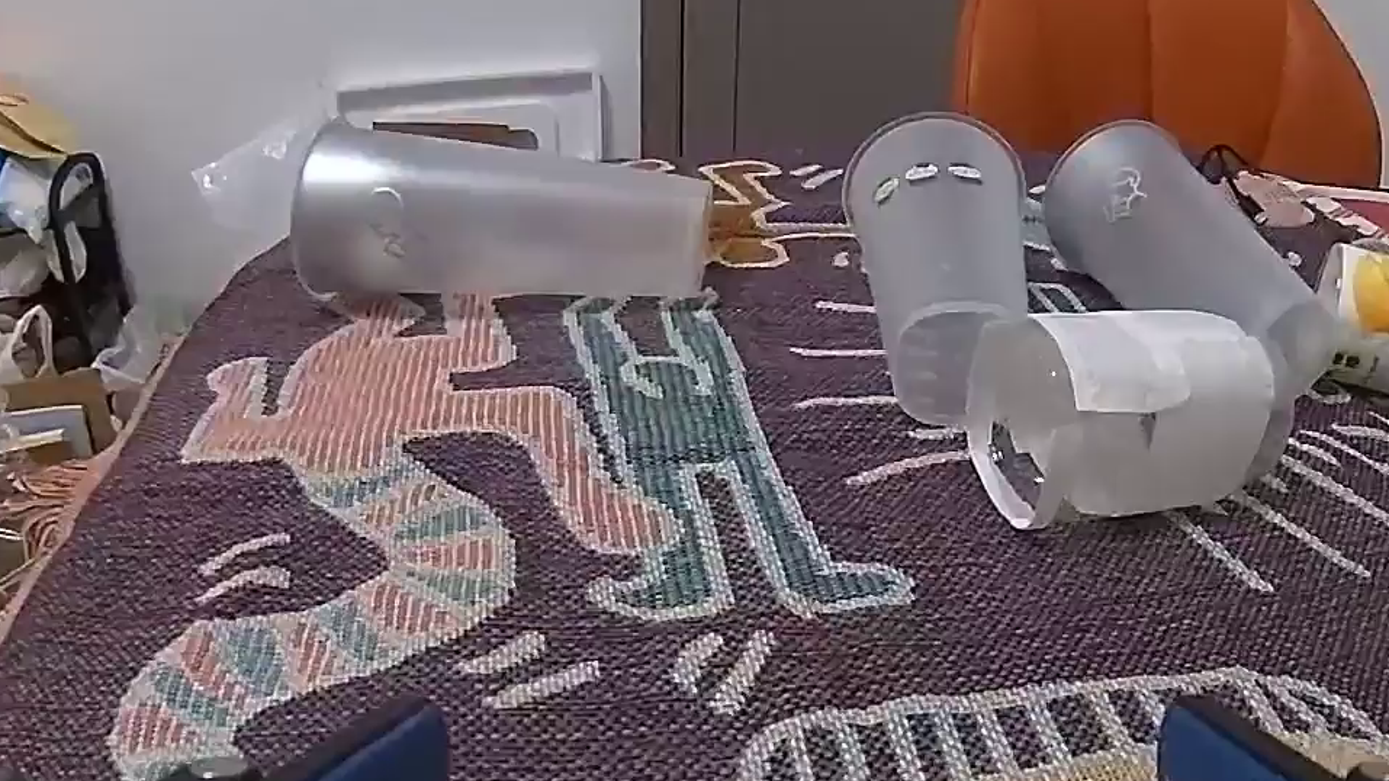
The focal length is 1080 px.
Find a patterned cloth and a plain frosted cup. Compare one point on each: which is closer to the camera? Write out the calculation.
Patterned cloth: at (783, 719), depth: about 27.3 cm
Plain frosted cup: at (935, 187), depth: about 43.6 cm
Depths: 27.3 < 43.6
Closer: patterned cloth
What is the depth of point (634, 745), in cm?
26.3
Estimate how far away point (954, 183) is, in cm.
43.7
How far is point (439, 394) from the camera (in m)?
0.40
